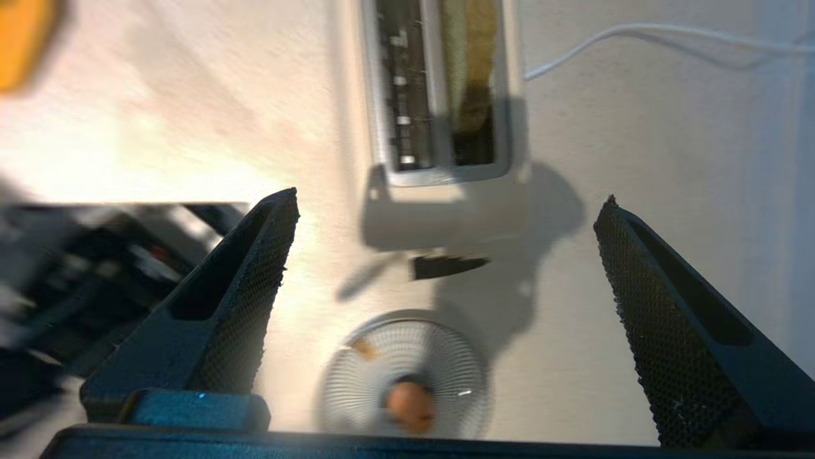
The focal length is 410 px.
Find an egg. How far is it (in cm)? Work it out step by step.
Pixel: (407, 405)
Edges: (386, 408), (434, 408)
Span in the image = 434 - 386 = 48 px
True span ≈ 4.7 cm
Depth = focal length * true span / span in the image = 410 * 4.7 / 48 = 40.1 cm
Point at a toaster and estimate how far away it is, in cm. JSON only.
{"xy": [446, 210], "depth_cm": 26.5}
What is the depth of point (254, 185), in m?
0.383
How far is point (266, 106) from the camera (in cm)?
38.0
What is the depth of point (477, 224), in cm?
27.7
